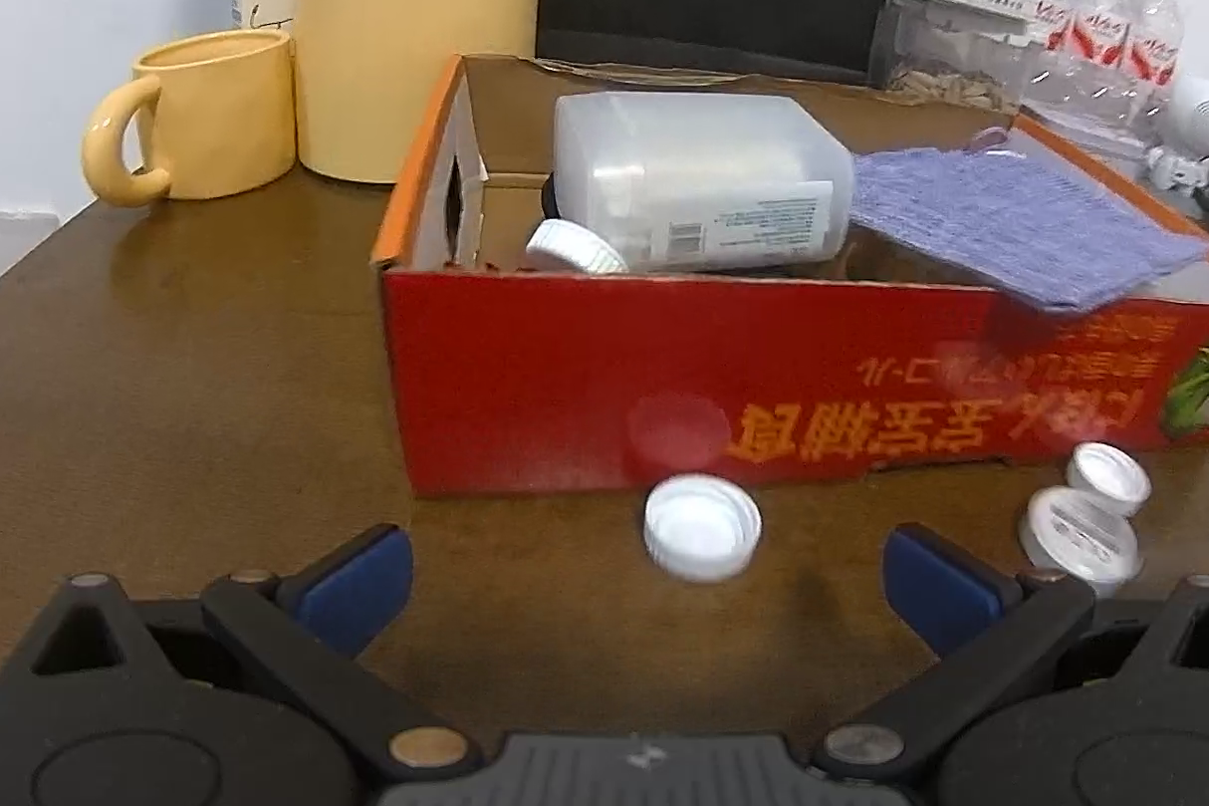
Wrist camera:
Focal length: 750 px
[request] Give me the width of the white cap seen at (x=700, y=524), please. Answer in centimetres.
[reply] I'd estimate 3.0 cm.
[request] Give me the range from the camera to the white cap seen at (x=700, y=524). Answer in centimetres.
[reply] Looks like 18.6 cm.
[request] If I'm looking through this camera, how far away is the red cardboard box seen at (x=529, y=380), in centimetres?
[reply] 17.5 cm or so.
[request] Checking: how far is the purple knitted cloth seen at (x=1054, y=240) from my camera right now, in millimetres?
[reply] Depth: 193 mm.
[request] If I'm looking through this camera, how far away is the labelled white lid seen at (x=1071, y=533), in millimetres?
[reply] Looks like 193 mm.
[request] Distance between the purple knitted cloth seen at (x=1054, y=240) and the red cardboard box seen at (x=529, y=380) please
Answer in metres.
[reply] Approximately 0.153 m.
